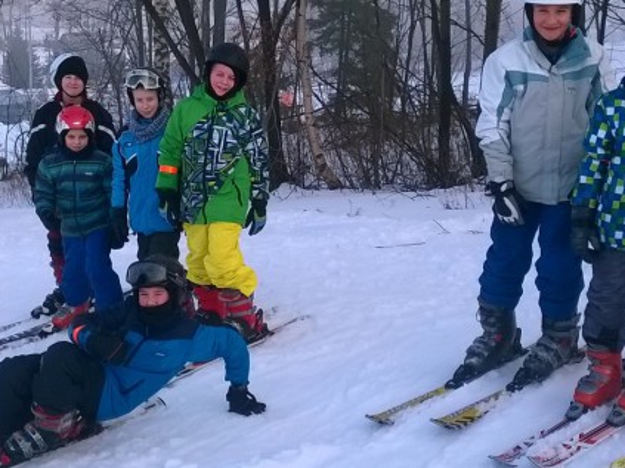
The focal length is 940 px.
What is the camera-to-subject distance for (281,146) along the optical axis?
1197 centimetres

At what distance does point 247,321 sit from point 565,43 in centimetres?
237

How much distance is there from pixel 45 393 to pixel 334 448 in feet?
3.75

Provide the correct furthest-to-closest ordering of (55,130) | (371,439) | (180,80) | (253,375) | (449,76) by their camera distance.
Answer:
(180,80)
(449,76)
(55,130)
(253,375)
(371,439)

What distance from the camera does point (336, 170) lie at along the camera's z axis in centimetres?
1252

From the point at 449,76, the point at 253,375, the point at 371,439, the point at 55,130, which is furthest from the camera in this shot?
the point at 449,76

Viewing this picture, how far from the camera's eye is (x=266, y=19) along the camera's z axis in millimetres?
11067

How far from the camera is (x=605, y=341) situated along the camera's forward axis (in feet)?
11.7

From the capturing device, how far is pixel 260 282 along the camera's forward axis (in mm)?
6701

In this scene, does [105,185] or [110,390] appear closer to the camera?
[110,390]

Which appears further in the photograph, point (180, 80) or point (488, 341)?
point (180, 80)

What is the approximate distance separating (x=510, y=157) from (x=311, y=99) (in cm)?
841

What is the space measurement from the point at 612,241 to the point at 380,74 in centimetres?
947

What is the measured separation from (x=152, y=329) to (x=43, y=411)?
52cm

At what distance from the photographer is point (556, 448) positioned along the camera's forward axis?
329cm

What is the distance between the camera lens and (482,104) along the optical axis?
12.3 feet

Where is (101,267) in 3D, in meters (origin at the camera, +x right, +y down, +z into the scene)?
(-1.20, 0.19, 5.35)

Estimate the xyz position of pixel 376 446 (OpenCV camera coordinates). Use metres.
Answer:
(0.25, 0.83, 3.64)

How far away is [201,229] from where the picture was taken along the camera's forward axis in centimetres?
503

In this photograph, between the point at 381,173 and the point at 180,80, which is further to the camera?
the point at 180,80

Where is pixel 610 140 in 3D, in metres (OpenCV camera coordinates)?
(1.07, -0.33, 3.33)

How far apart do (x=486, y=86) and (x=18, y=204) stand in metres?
9.77

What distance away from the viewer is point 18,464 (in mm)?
3800
